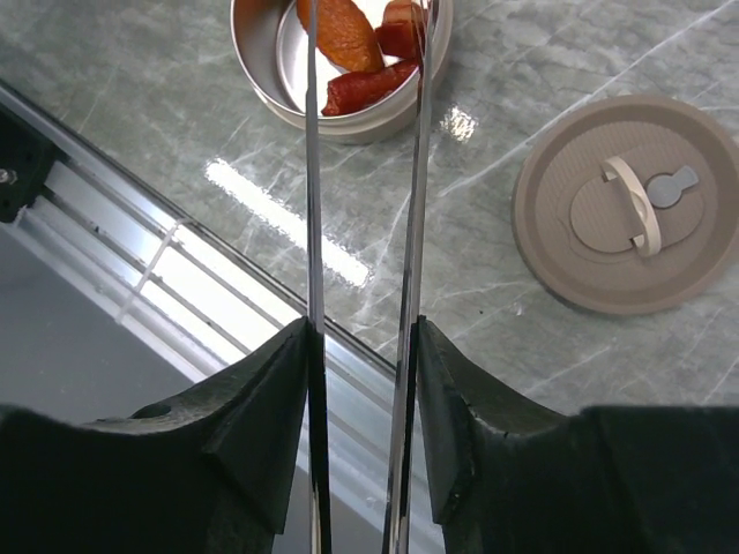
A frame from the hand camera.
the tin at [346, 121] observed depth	0.236 meters
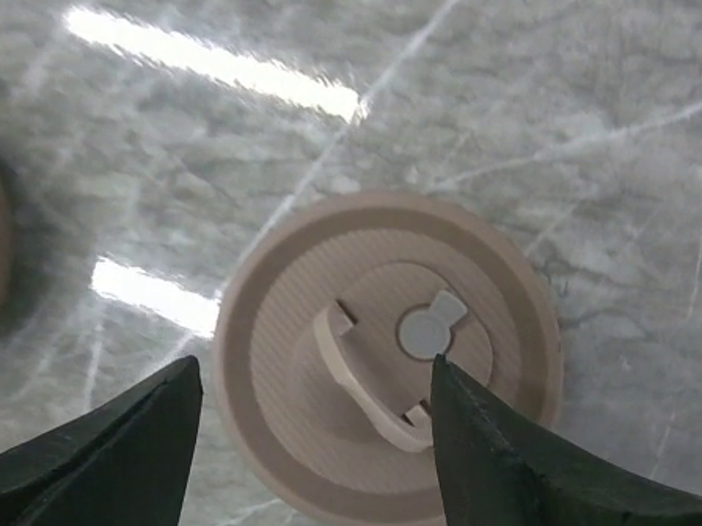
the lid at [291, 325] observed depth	0.209 meters
